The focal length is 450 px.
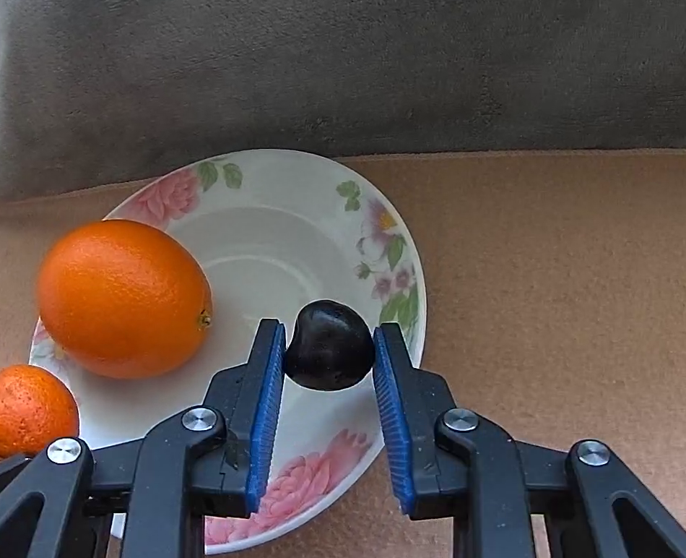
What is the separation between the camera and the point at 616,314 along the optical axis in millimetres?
152

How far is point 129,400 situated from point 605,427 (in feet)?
0.623

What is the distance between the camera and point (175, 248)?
0.158m

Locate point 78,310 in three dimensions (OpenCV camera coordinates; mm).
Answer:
(-98, 14, 145)

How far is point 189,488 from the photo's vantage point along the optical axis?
65 millimetres

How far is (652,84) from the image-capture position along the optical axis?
144 mm

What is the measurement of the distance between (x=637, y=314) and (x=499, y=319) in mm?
59

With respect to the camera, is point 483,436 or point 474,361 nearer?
point 483,436

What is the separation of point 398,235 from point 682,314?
0.125 m

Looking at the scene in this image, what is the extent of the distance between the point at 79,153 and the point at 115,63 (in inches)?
3.01

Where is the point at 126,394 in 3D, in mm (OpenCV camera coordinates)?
(-94, 53, 176)

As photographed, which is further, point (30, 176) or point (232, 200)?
point (30, 176)

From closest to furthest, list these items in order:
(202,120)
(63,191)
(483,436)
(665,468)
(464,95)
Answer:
1. (483,436)
2. (665,468)
3. (464,95)
4. (202,120)
5. (63,191)

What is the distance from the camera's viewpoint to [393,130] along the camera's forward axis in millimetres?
194

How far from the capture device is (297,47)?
0.514ft

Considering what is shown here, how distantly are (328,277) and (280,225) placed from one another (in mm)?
37

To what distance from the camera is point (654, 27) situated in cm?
12.0

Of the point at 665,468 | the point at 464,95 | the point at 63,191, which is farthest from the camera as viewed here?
the point at 63,191

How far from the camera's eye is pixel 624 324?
149 millimetres

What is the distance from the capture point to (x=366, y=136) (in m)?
0.199

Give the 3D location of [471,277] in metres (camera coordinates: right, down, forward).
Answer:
(0.052, 0.000, 0.176)

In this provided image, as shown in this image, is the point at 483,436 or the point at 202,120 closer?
the point at 483,436

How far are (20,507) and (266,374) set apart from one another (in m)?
0.060
